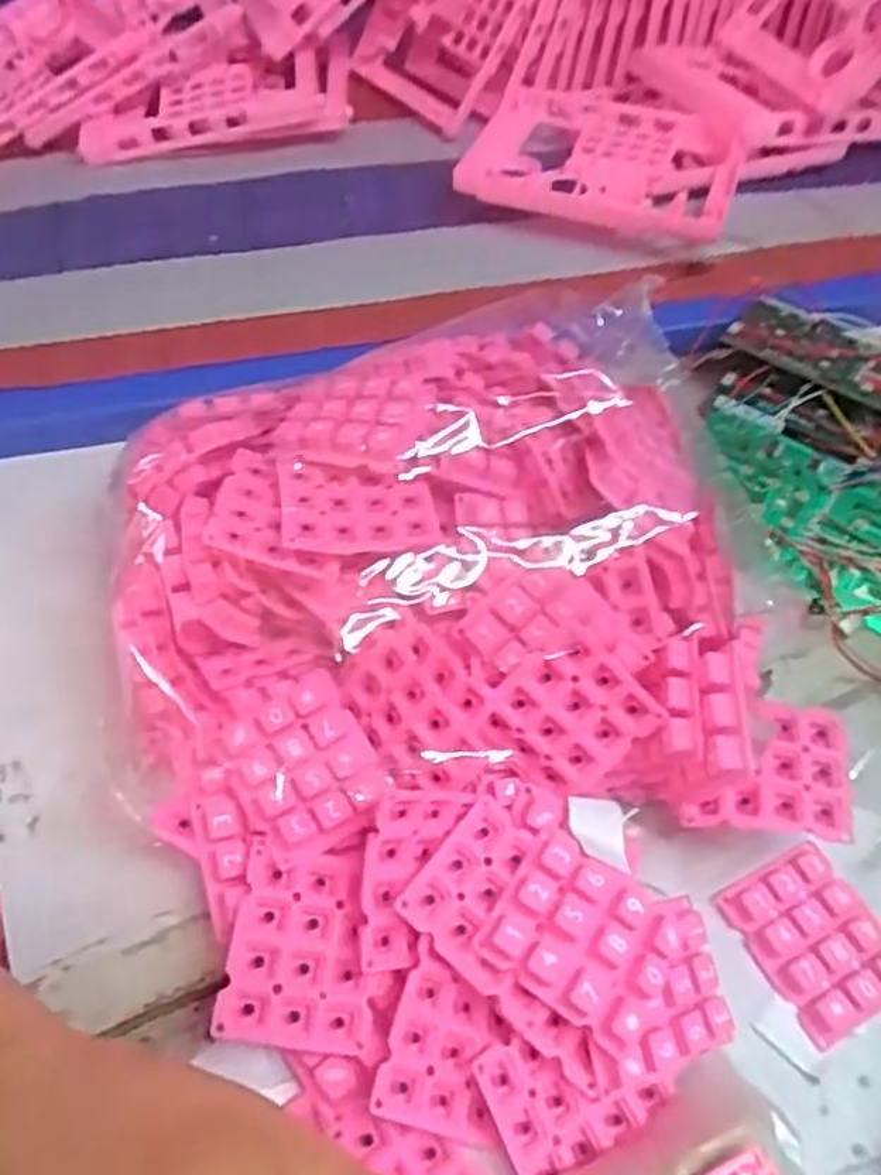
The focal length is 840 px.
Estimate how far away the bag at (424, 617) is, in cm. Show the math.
Opposite edges: (114, 634), (719, 532)
Real size ≈ 24.4 cm
Size in the image = √((719 - 114)² + (634 - 532)²) = 614 px
Depth = focal length · real size / size in the image = 840 · 24.4 / 614 = 33.4 cm
